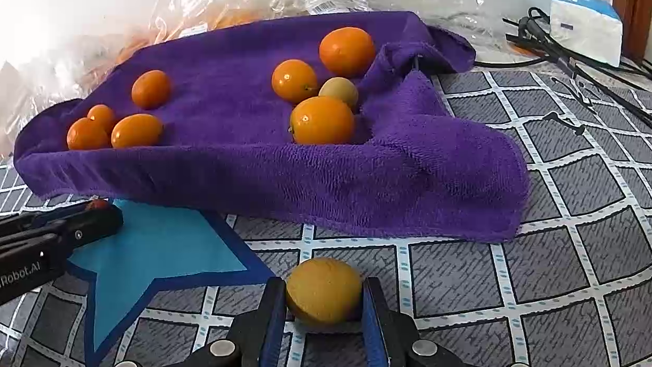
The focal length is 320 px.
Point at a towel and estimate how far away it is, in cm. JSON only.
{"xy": [420, 170], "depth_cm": 12.2}
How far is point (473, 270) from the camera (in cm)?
12.1
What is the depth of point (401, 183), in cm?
12.6
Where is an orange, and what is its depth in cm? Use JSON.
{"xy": [295, 78], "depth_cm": 20.3}
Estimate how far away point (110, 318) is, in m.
0.133
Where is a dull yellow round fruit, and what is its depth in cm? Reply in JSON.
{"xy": [323, 289], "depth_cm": 10.8}
